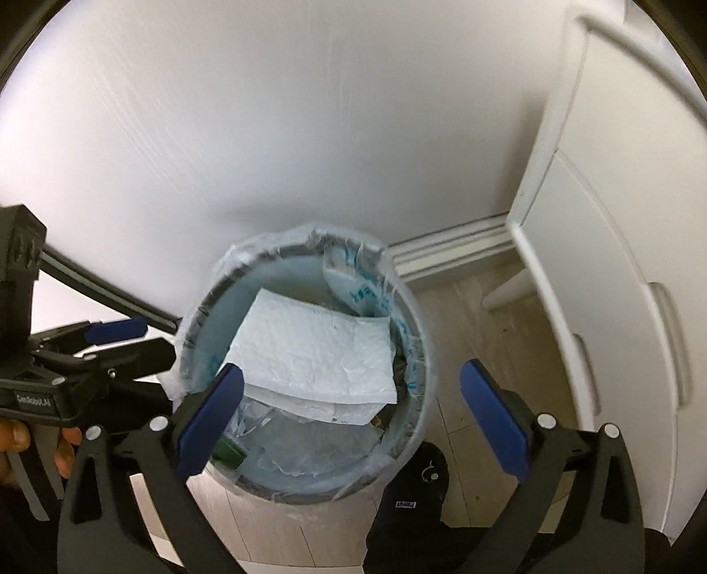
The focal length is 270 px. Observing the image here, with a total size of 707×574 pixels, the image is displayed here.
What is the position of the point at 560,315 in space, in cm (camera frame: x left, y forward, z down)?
(-23.9, 24.3, 2.6)

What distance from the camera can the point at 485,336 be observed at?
0.511 meters

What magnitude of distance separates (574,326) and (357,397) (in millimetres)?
240

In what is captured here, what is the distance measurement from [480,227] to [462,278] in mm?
129

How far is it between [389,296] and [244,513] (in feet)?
2.110

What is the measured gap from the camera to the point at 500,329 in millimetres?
506

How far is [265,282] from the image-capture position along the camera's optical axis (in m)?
0.279

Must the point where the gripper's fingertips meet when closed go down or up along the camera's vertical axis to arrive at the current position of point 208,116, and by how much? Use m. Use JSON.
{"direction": "up", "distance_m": 0.211}

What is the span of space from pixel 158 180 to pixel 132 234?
11.2 cm

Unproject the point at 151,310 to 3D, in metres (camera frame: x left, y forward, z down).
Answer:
(0.439, 0.469, 0.039)

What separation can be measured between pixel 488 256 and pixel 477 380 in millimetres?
442

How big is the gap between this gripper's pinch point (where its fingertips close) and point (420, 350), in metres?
0.094

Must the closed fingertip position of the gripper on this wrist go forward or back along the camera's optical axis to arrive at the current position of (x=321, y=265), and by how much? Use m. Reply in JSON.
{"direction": "forward", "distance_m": 0.136}

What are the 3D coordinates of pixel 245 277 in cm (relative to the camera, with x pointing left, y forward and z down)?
(11.4, 27.1, -1.6)

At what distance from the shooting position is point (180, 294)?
45.7cm

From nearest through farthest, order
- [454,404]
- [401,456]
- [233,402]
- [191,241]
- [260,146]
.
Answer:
[233,402], [401,456], [260,146], [191,241], [454,404]

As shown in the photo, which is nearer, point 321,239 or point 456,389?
point 321,239

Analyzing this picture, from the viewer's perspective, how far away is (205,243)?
0.361m

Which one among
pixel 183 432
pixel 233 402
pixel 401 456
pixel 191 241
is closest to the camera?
pixel 183 432

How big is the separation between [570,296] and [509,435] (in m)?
0.236

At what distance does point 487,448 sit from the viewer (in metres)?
0.419

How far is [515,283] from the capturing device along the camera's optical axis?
1.256 feet

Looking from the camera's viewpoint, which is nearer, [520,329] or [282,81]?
[282,81]

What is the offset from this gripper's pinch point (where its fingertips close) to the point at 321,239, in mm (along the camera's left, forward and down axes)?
(31, 126, -87)

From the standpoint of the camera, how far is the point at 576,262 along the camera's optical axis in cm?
18.8

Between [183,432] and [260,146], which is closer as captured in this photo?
[183,432]

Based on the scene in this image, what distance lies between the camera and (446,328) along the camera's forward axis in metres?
0.529
